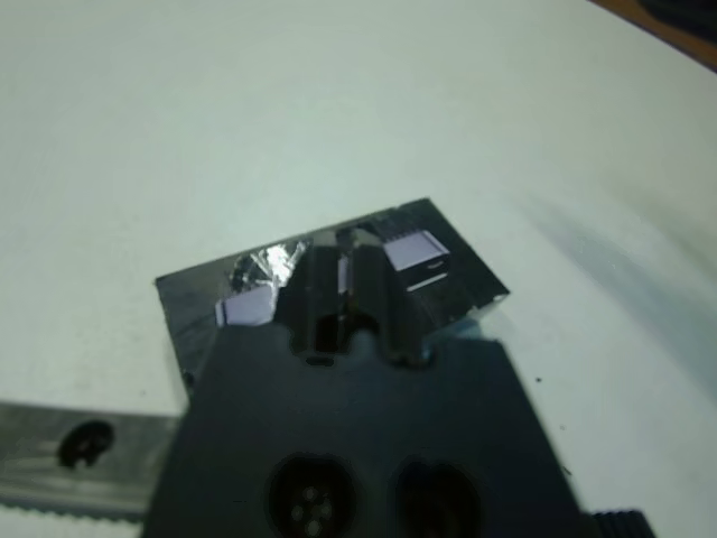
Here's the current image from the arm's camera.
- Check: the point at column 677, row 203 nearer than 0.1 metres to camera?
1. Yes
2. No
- 2.
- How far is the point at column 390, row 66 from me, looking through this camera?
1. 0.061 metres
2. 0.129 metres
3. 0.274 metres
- 3.
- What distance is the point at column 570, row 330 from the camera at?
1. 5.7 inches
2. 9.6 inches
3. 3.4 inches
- 1.
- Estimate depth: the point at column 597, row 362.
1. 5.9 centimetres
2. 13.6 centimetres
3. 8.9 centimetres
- 2.
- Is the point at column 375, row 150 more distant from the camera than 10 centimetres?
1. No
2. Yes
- 2.
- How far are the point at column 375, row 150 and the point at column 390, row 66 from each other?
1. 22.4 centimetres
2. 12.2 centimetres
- 2.
